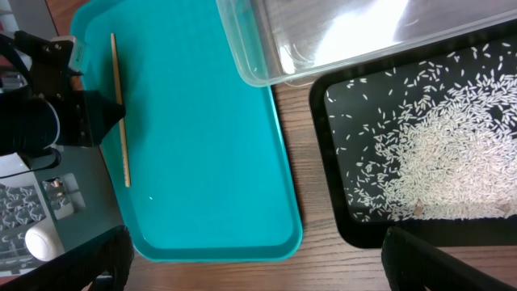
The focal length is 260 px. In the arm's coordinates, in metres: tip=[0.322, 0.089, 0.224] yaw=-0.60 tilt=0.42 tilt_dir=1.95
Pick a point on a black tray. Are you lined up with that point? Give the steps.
Black tray: at (489, 231)
Where the gripper would land: (324, 138)
Error right in the image ≈ 0.163 m
Error up in the image ≈ -0.080 m
Image right, in the arm's axes = (cos(yaw), sin(yaw)) = (cos(-0.60), sin(-0.60)) = (0.825, -0.565)
Image up, in the arm's axes = (-sin(yaw), cos(yaw)) = (0.565, 0.825)
Move = error right × image right + error up × image up = 0.163 × (0.825, -0.565) + (-0.080) × (0.565, 0.825) = (0.089, -0.158) m
Goal = tip + move = (0.322, 0.089) + (0.089, -0.158) = (0.411, -0.069) m
Distance to move = √(0.089² + (-0.158)²) = 0.181 m
Lined up (within 0.02 m)? 0.181 ≥ 0.02, so no
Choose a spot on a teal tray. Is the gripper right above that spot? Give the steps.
Teal tray: at (208, 208)
Where the gripper would land: (324, 138)
Error right in the image ≈ -0.160 m
Error up in the image ≈ -0.118 m
Image right, in the arm's axes = (cos(yaw), sin(yaw)) = (cos(-0.60), sin(-0.60)) = (0.825, -0.565)
Image up, in the arm's axes = (-sin(yaw), cos(yaw)) = (0.565, 0.825)
Move = error right × image right + error up × image up = -0.160 × (0.825, -0.565) + (-0.118) × (0.565, 0.825) = (-0.199, -0.007) m
Goal = tip + move = (0.322, 0.089) + (-0.199, -0.007) = (0.123, 0.082) m
Distance to move = √((-0.199)² + (-0.007)²) = 0.199 m
Lined up (within 0.02 m)? 0.199 ≥ 0.02, so no
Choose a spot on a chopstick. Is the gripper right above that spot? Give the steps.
Chopstick: at (114, 43)
Where the gripper would land: (324, 138)
Error right in the image ≈ -0.316 m
Error up in the image ≈ 0.122 m
Image right, in the arm's axes = (cos(yaw), sin(yaw)) = (cos(-0.60), sin(-0.60)) = (0.825, -0.565)
Image up, in the arm's axes = (-sin(yaw), cos(yaw)) = (0.565, 0.825)
Move = error right × image right + error up × image up = -0.316 × (0.825, -0.565) + 0.122 × (0.565, 0.825) = (-0.192, 0.279) m
Goal = tip + move = (0.322, 0.089) + (-0.192, 0.279) = (0.130, 0.368) m
Distance to move = √((-0.192)² + 0.279²) = 0.339 m
Lined up (within 0.02 m)? 0.339 ≥ 0.02, so no
